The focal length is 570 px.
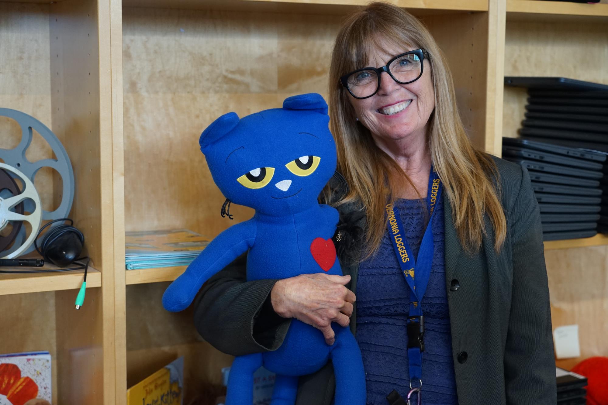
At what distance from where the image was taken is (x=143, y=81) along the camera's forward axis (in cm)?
143

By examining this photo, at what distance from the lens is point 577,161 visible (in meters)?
1.55

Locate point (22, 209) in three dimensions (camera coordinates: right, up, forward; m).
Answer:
(-0.57, -0.01, 1.15)

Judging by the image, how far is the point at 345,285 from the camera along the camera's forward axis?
1159 millimetres

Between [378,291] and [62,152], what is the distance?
697 mm

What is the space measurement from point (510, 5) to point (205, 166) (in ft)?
2.83

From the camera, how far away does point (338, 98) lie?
130 centimetres

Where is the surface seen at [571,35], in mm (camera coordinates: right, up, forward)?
(855, 533, 1823)

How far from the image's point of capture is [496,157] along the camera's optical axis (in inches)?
50.5

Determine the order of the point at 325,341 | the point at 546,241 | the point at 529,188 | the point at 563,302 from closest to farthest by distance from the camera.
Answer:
the point at 325,341 → the point at 529,188 → the point at 546,241 → the point at 563,302

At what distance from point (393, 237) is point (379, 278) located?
88mm

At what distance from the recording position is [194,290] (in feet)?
3.25

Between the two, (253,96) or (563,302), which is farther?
(563,302)

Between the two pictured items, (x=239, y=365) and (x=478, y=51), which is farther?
(x=478, y=51)

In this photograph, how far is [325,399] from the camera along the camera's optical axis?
1083 millimetres

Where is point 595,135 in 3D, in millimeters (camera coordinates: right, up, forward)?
(828, 189, 1618)

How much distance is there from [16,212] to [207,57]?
62 centimetres

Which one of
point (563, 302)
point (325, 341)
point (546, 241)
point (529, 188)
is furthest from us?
point (563, 302)

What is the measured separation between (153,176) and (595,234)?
1205 millimetres

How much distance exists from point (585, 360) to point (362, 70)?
1.36m

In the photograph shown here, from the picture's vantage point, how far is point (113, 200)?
42.2 inches

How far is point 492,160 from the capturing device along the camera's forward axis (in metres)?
1.25

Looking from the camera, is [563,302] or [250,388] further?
[563,302]
